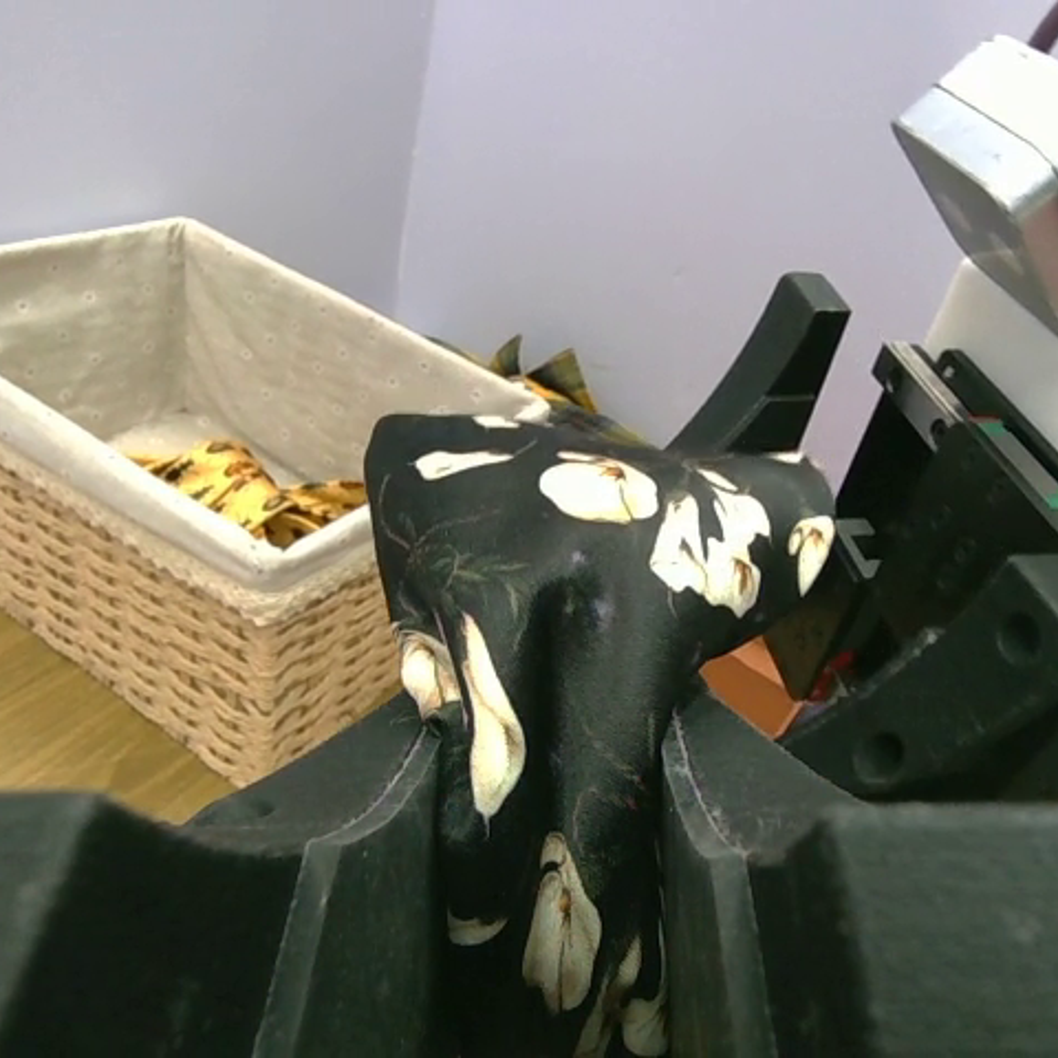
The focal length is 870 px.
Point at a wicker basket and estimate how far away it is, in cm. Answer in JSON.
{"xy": [51, 353], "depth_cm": 61.8}
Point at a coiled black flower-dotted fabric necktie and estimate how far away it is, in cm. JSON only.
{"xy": [569, 567], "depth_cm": 9.9}
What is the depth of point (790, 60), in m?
0.696
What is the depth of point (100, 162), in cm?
60.1
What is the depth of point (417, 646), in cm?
10.1
